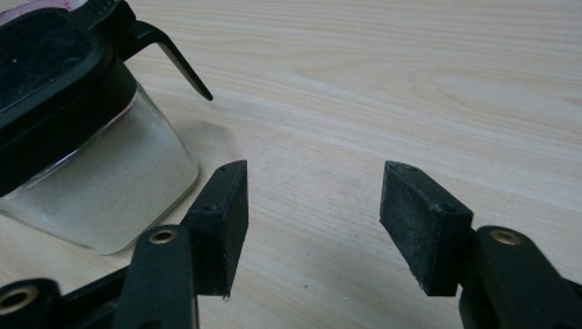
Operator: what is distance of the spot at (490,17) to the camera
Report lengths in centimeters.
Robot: Approx. 20.8 centimeters.
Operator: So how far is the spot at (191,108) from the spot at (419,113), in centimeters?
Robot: Approx. 15.0 centimeters.
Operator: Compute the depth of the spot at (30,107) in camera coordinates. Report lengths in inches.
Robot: Approx. 3.7 inches.
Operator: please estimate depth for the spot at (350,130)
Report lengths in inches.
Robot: Approx. 6.9 inches.
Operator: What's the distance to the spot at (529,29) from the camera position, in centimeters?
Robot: Approx. 19.5 centimeters.
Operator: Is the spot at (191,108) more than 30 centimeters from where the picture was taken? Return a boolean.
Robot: False
